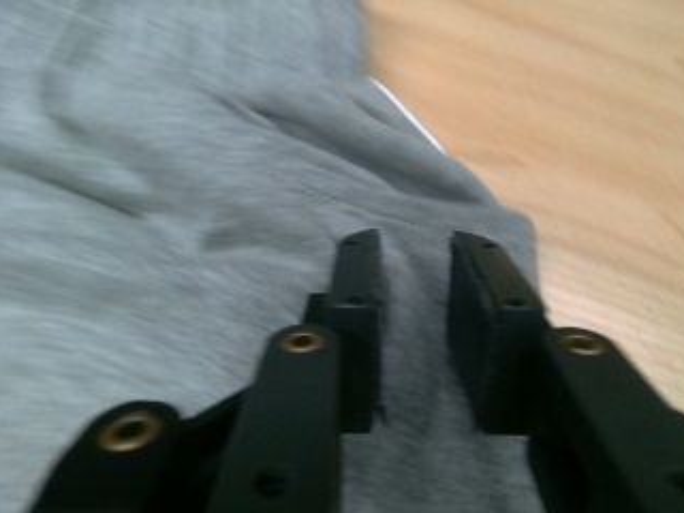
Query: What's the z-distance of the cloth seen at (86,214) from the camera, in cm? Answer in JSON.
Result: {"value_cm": 11.4}
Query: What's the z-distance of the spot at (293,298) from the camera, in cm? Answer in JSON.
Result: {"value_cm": 10.0}
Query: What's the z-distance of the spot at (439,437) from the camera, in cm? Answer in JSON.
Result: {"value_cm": 8.7}
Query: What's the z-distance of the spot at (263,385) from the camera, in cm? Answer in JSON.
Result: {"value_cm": 6.2}
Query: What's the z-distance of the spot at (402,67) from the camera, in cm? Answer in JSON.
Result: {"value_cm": 15.6}
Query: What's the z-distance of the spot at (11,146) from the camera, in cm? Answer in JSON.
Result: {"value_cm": 12.4}
